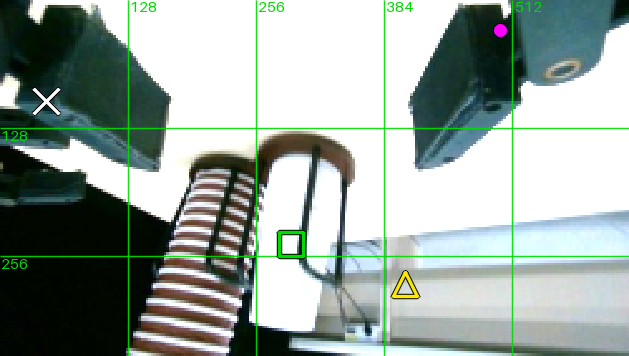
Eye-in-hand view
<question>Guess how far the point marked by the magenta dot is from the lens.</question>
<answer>Approx. 6.6 cm</answer>
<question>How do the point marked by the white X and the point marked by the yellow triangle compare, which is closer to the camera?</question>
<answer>The point marked by the white X</answer>
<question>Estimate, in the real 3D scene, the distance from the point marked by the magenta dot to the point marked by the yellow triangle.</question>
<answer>Approx. 159.2 cm</answer>
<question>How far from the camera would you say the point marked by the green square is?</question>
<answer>Approx. 27.6 cm</answer>
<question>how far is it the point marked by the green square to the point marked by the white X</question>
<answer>Approx. 22.8 cm</answer>
